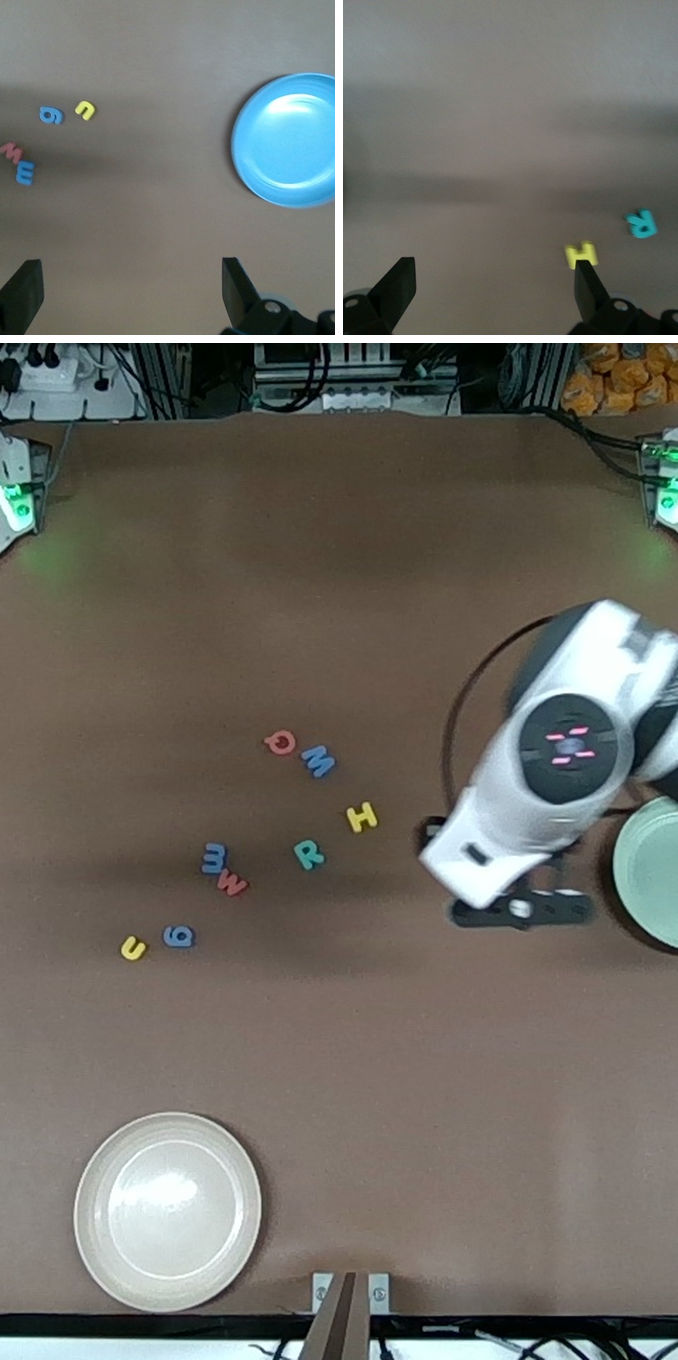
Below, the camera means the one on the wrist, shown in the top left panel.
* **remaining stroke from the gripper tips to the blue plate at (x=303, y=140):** 295 mm
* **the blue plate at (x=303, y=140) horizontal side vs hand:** Right
